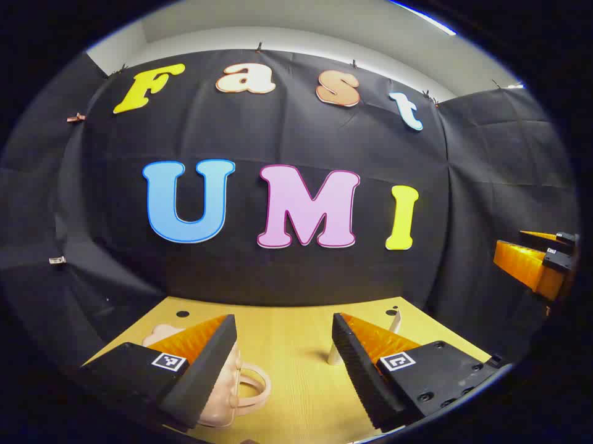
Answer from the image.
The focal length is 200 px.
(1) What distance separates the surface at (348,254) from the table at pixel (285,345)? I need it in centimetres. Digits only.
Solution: 41.9
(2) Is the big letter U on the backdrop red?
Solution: No, it's blue.
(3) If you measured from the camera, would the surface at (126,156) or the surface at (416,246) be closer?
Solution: surface at (126,156)
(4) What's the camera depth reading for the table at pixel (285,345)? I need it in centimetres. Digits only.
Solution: 50.6
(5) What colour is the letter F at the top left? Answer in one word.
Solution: Yellow
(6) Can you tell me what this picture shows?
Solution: A fisheye view of a gripper's two fingers over a wooden table with some objects on it, in front of a dark cloth backdrop decorated with colourful letters.
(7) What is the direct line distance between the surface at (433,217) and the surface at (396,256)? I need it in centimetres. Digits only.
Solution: 26.8
